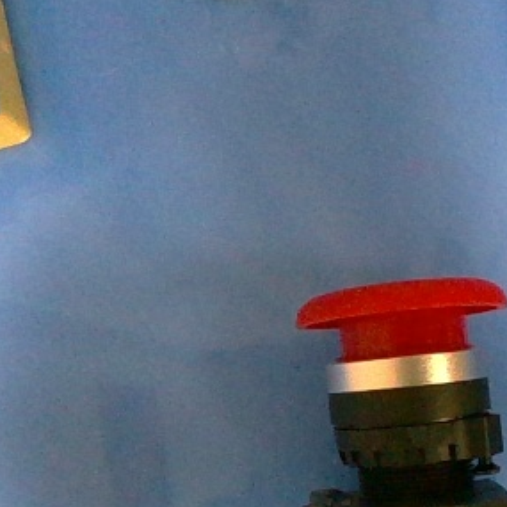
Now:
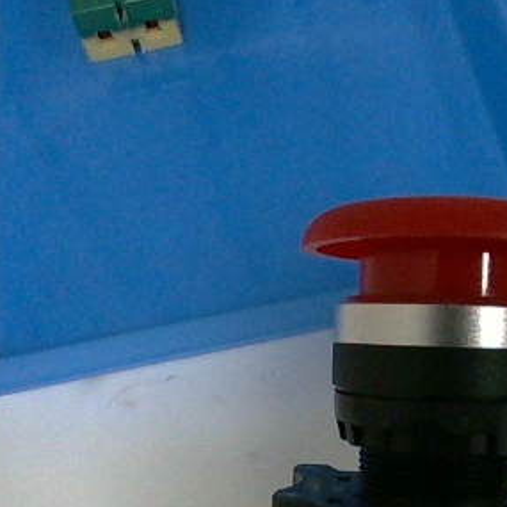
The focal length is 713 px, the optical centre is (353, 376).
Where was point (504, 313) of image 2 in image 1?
moved
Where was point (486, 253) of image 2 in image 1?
moved
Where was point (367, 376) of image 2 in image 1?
moved
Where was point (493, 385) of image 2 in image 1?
moved
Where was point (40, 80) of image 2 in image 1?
out of view
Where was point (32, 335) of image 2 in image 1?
out of view
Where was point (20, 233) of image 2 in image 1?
out of view
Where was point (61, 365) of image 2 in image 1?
out of view
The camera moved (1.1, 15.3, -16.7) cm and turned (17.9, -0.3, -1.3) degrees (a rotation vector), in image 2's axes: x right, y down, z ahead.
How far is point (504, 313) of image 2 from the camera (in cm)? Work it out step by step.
Same point in image 1: it moved, so can't triangulate
Depth by eye: about 8.3 cm
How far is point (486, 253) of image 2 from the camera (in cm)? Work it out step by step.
Same point in image 1: it moved, so can't triangulate
Depth by eye: about 8.3 cm
